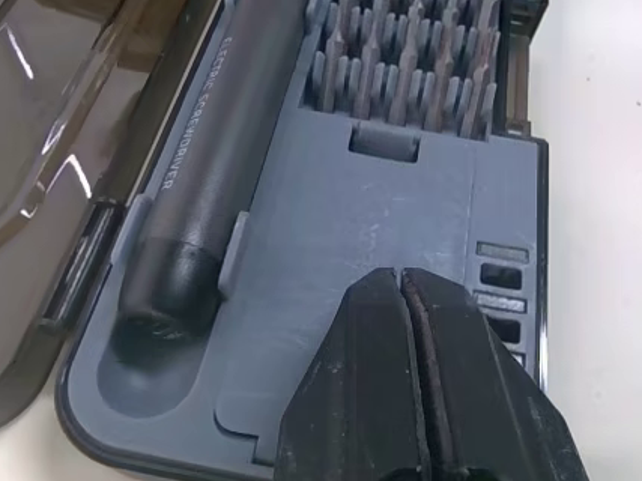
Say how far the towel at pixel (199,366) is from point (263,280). I don't see the towel anywhere in the frame.
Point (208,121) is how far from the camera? Close to 11.0 cm.
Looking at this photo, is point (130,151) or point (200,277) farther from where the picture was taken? I think point (130,151).
